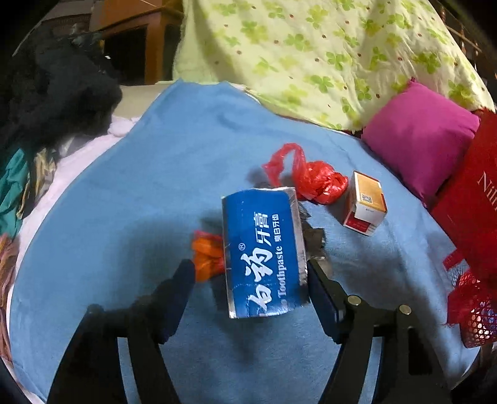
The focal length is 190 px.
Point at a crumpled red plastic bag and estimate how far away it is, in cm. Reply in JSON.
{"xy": [314, 180], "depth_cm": 23.7}
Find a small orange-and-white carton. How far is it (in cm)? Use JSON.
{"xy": [367, 205], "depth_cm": 19.7}
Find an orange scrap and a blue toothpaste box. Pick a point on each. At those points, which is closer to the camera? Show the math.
Orange scrap: at (208, 255), depth ≈ 16.6 cm
Blue toothpaste box: at (264, 249), depth ≈ 10.8 cm
Depths: 10.8 < 16.6
Closer: blue toothpaste box
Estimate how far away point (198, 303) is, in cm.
14.8
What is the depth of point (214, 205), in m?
0.23
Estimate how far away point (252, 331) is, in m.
0.14
